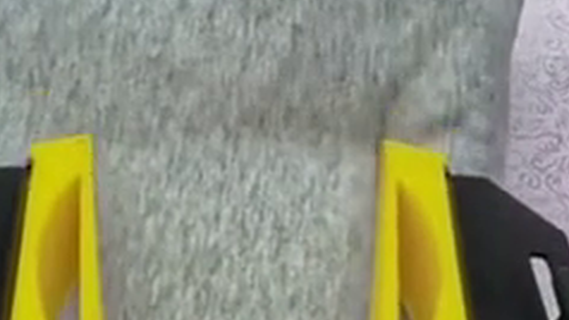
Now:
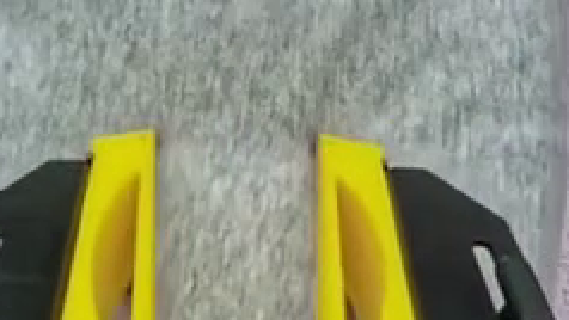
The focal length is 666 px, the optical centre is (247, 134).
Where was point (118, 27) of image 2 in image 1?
moved
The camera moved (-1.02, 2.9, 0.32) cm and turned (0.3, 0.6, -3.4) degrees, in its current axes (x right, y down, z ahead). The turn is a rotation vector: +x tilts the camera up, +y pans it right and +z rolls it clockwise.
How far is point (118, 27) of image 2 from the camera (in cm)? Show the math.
In image 1: it moved, so can't triangulate
Estimated depth ≈ 20.0 cm
